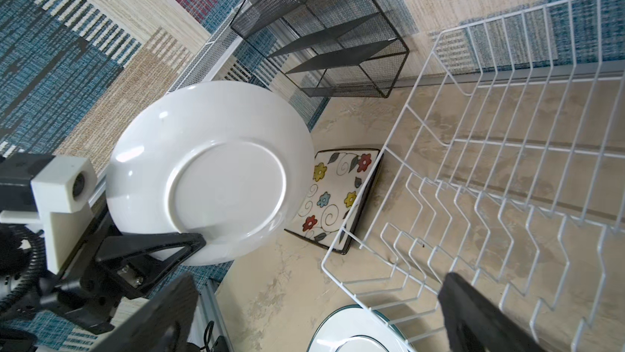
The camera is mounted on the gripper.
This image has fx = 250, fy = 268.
[request] To centre the dish rack near <526, 194> by extending the frame, which side should I extend, right or left?
(A) left (B) right
[reply] (B) right
[request] Which way should I slide the picture under the crop box to centre the dish rack near <526, 194>, left or right?
(A) left (B) right
[reply] (A) left
